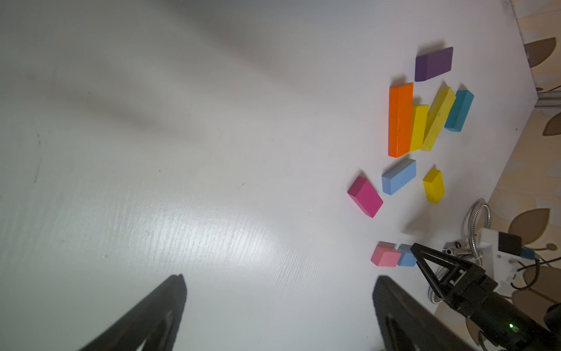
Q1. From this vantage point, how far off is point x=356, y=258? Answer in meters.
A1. 0.322 m

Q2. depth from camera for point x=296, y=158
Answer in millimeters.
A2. 216 mm

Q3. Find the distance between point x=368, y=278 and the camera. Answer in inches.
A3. 14.0 in

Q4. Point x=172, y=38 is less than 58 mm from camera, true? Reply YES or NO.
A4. NO

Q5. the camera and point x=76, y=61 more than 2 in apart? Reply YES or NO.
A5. YES

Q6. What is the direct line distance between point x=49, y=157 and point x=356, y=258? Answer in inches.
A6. 14.4 in

